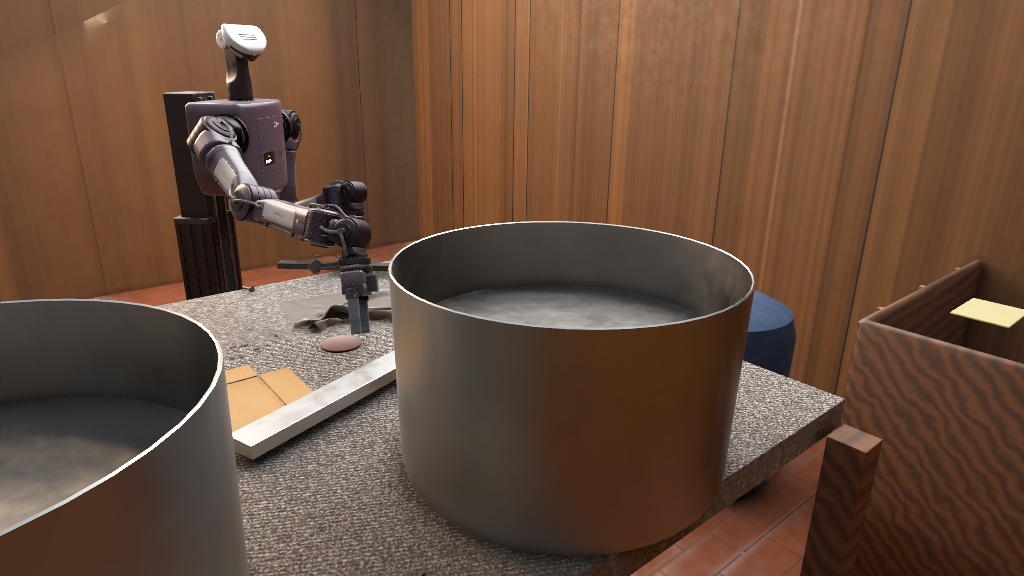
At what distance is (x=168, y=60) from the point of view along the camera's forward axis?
3.908 meters

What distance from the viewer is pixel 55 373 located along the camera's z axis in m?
0.788

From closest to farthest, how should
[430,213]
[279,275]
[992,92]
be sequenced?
[992,92], [279,275], [430,213]

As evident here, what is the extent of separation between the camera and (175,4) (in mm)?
3857

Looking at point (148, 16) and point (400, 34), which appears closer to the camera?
point (148, 16)

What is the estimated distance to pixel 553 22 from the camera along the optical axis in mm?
3473

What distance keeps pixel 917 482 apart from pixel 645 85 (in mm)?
2106

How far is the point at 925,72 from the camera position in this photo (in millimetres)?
2207

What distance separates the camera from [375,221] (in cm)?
509.1

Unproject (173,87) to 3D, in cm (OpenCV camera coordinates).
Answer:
(-206.4, -122.3, 396.2)

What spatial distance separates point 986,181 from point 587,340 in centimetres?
207.8

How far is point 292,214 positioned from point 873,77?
6.815 feet

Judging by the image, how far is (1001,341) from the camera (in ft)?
7.191

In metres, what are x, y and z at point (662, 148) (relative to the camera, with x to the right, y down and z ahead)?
(0.717, -0.664, 3.094)

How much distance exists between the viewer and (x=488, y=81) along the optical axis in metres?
3.983

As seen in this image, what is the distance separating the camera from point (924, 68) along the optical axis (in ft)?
7.240

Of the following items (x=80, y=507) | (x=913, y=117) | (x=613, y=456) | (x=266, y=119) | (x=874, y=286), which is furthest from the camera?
(x=874, y=286)

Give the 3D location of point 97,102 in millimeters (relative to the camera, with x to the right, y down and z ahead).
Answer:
(-2383, -1066, 3735)

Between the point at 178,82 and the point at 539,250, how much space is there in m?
3.640

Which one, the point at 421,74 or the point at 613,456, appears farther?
the point at 421,74

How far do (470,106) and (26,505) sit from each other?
12.538 ft

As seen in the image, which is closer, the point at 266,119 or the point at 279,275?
the point at 266,119

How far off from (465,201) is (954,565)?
3402 millimetres
